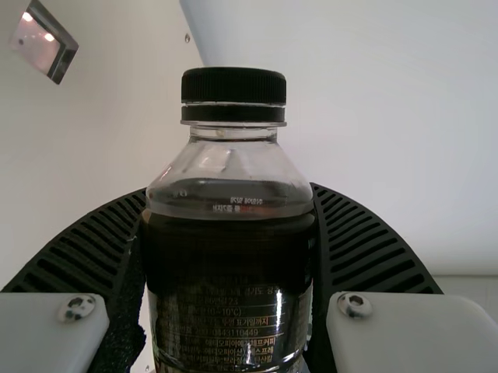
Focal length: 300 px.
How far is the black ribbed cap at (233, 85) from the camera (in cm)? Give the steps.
Real size ≈ 1.1 cm
Opposite edges: (233, 102), (234, 68)
Size in pixels = sqrt((234 - 233)^2 + (102 - 68)^2) = 34 px
Distance from the camera = focal length * real size / size in pixels = 300 * 1.1 / 34 = 9.7 cm
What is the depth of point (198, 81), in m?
0.10
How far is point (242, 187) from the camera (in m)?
0.09
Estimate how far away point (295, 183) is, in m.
0.10
